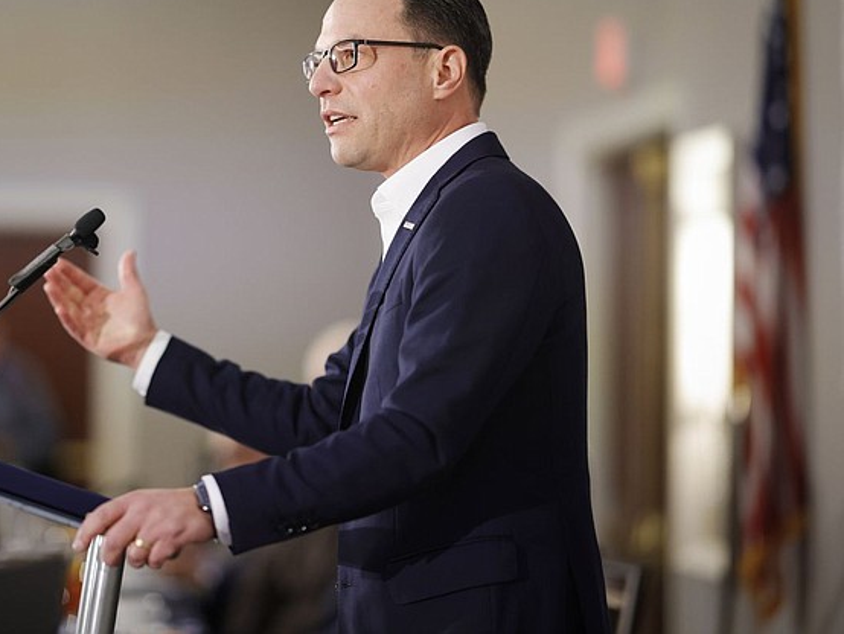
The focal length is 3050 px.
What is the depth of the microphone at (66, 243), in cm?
375.5
